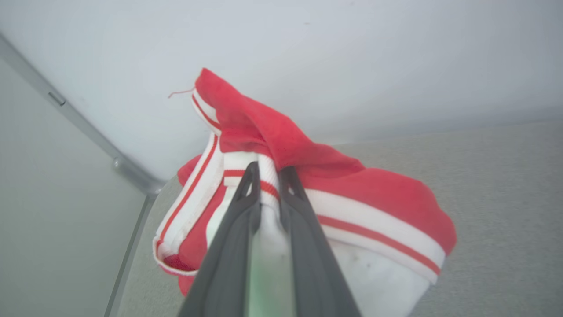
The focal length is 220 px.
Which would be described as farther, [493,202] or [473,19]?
[473,19]

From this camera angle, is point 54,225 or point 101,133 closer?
point 54,225

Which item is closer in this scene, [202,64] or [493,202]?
[493,202]

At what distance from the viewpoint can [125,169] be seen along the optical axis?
2.085ft

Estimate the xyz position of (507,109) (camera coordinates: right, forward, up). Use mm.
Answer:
(582, 513, 107)

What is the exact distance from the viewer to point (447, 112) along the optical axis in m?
0.521

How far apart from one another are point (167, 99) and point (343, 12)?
41.1 centimetres

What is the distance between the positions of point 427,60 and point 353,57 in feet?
0.516

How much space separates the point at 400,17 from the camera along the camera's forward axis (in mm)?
372

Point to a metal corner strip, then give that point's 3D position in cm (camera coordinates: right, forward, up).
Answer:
(88,132), at (-49.5, 53.6, 5.1)

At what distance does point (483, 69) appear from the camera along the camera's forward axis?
0.438 metres

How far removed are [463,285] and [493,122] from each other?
20.56 inches

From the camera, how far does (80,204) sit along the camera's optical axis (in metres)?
0.506

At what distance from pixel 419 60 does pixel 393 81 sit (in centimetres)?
6.1

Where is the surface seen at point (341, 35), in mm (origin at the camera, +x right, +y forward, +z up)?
(116, 395, 217)

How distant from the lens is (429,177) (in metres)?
0.343

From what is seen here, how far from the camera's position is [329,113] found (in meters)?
0.526

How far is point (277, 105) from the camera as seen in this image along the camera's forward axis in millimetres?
507
